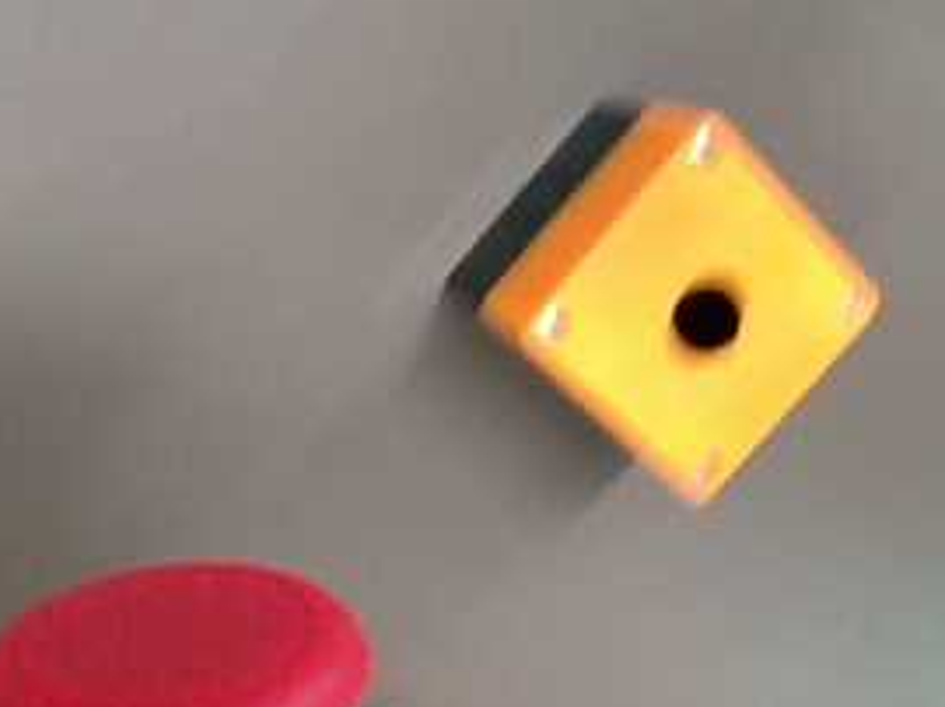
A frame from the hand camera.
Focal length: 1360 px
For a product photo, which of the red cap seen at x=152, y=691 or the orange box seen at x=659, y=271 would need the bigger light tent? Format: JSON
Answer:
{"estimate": "the orange box"}
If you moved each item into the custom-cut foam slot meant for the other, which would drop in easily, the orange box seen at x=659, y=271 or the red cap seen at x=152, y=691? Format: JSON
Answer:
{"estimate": "the red cap"}
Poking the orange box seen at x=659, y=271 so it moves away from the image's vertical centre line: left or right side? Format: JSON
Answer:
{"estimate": "left"}
